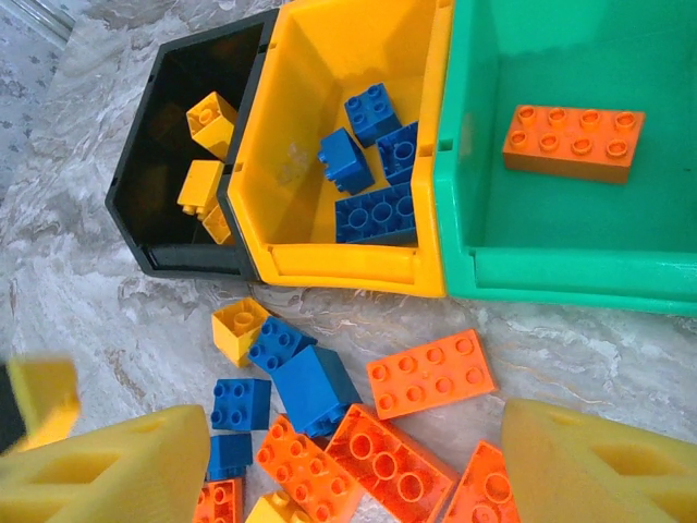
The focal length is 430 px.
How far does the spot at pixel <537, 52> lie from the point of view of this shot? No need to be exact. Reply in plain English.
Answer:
The distance from the camera to the spot at pixel <537, 52> is 268 millimeters.
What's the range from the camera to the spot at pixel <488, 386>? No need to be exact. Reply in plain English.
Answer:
The camera sees the spot at pixel <488, 386> at a depth of 208 millimeters.
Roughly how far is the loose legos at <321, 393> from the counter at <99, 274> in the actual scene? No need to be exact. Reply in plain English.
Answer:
The estimated distance from the counter at <99, 274> to the loose legos at <321, 393> is 298 millimeters.
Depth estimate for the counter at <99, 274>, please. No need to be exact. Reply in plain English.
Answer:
The camera depth at the counter at <99, 274> is 413 millimeters.
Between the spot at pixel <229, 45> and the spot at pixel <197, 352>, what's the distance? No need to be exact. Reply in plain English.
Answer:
Going straight from the spot at pixel <229, 45> to the spot at pixel <197, 352> covers 232 millimeters.
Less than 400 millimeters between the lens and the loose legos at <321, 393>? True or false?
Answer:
true
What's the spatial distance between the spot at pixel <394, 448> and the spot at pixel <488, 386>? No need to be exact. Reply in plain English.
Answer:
Going straight from the spot at pixel <394, 448> to the spot at pixel <488, 386> covers 59 millimeters.
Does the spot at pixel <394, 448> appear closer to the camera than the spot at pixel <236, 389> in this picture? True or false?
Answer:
true
